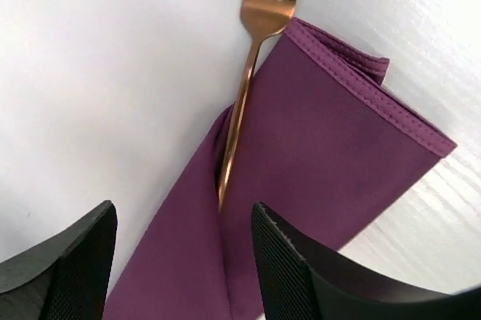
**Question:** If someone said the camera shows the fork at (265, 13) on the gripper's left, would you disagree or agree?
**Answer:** Disagree.

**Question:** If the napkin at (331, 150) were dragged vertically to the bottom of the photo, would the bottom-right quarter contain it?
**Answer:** Yes.

